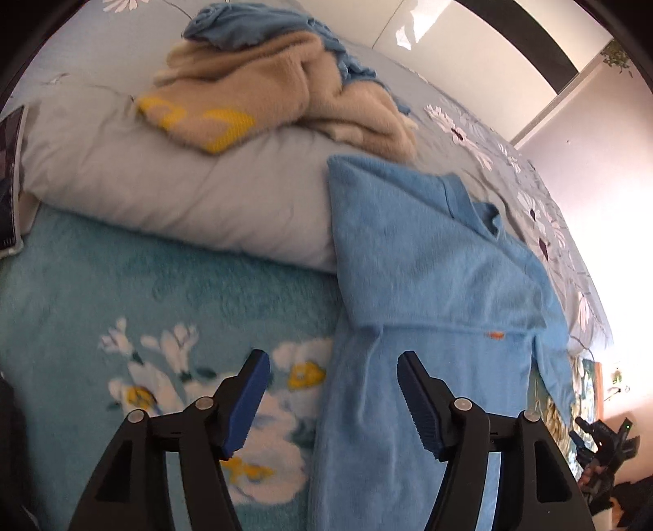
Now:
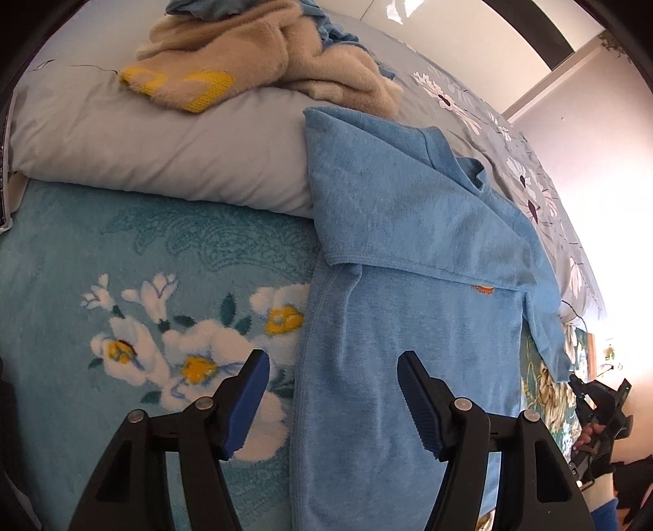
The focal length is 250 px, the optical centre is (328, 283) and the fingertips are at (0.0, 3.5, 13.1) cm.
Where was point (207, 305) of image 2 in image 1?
[230, 359]
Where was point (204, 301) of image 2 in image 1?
[226, 354]
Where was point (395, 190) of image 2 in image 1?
[417, 247]
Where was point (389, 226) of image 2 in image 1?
[410, 286]
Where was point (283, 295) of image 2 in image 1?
[305, 351]
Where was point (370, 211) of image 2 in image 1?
[393, 272]
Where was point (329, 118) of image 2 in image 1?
[354, 170]
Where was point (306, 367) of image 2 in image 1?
[327, 420]
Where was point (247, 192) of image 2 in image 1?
[271, 246]
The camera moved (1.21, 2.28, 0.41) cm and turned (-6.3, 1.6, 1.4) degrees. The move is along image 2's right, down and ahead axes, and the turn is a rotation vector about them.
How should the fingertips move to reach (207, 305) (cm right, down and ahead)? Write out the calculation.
In image 1: (230, 359)
Lens distortion: too large to triangulate
Depth by eye ~ 16.5 cm
Right of the camera ~ -8.7 cm
Down from the camera ~ 1.6 cm
Offset = (right, down, depth) - fingertips = (-8.7, 1.6, 16.5) - (0.0, 3.5, 13.1) = (-8.7, -1.9, 3.4) cm
If I closed now, would that point be between the fingertips? no
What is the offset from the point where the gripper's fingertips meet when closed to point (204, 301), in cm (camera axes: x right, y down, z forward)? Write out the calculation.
In image 1: (226, 354)
Lens distortion: too large to triangulate
Depth by eye ~ 16.4 cm
Right of the camera ~ -9.0 cm
Down from the camera ~ 1.3 cm
Offset = (right, down, depth) - fingertips = (-9.0, 1.3, 16.4) - (0.0, 3.5, 13.1) = (-9.0, -2.2, 3.3) cm
If I closed now, would that point be between the fingertips? no
